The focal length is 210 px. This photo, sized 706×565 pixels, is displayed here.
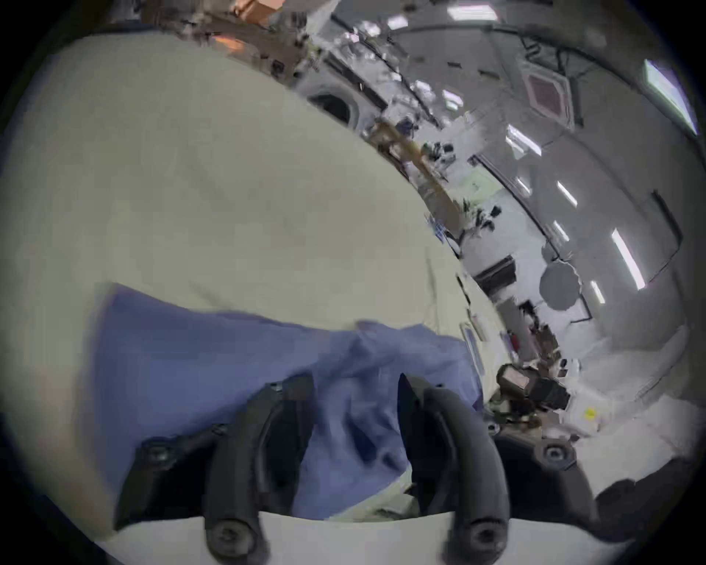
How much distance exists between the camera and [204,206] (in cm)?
15.0

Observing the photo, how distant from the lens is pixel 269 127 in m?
0.303

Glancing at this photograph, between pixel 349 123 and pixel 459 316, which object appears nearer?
pixel 459 316

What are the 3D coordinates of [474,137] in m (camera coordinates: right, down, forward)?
(3.968, -4.757, 5.014)

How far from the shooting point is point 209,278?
134mm

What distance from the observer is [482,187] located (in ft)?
14.371

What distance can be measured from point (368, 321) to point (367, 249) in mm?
138

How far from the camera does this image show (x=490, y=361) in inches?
25.07

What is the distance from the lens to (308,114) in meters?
0.535

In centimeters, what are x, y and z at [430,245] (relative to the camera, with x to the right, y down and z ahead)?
(28.8, -14.1, 74.3)

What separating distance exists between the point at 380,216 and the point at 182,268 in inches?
17.08

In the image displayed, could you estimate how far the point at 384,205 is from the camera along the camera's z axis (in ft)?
1.817

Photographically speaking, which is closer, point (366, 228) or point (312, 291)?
point (312, 291)

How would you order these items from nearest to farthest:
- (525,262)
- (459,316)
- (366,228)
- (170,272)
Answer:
(170,272) < (366,228) < (459,316) < (525,262)

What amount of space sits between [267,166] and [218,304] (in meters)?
0.211

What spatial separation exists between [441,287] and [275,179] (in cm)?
51.0

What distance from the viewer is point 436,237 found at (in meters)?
0.949

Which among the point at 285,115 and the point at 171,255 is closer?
the point at 171,255

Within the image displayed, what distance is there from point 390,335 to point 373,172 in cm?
62.3

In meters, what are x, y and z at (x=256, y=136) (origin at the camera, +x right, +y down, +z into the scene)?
(-0.154, -0.233, 0.256)

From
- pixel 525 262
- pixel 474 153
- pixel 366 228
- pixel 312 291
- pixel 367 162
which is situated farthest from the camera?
pixel 474 153

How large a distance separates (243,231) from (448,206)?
7.904 ft

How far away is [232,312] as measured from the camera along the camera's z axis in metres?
0.138
